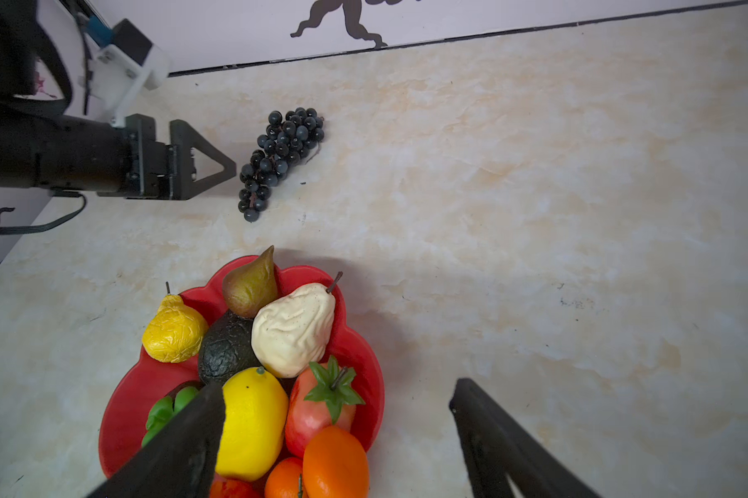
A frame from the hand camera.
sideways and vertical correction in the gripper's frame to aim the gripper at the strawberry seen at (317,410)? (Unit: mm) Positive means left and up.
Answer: 17, -108
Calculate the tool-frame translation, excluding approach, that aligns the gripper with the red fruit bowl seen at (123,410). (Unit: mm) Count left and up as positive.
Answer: 204, -163
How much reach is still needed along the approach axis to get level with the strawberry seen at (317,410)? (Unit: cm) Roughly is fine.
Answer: 7
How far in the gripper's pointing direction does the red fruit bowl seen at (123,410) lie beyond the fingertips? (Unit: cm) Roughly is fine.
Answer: 10
